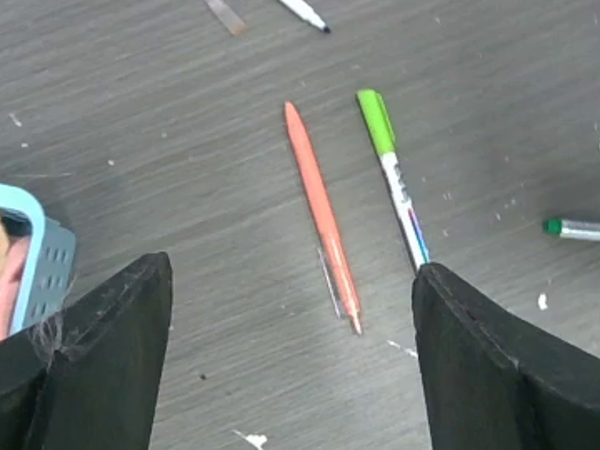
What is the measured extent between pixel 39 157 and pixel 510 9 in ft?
1.03

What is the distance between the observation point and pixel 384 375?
0.39 meters

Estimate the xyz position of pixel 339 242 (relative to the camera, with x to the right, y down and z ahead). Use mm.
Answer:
(23, 10, 391)

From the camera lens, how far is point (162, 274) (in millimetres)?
137

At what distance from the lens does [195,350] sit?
1.284 feet

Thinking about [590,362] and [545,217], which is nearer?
[590,362]

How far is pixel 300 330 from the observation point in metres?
0.39

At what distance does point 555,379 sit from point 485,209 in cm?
33.3

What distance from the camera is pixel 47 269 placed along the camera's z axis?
34.5 centimetres

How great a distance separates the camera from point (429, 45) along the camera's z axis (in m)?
0.41

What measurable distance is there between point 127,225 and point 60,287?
5.3 cm

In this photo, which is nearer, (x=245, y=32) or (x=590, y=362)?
(x=590, y=362)

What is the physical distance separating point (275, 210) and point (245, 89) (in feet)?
0.26

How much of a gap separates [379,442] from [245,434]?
78 mm

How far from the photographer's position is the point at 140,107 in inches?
15.90

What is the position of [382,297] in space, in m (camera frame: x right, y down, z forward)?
(0.049, 0.043, 0.396)

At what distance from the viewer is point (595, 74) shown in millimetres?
410

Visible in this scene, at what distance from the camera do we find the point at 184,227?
0.40m

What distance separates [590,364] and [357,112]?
1.085 ft

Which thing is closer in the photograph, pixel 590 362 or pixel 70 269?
pixel 590 362

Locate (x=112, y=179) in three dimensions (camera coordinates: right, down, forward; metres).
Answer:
(-0.115, -0.028, 0.400)
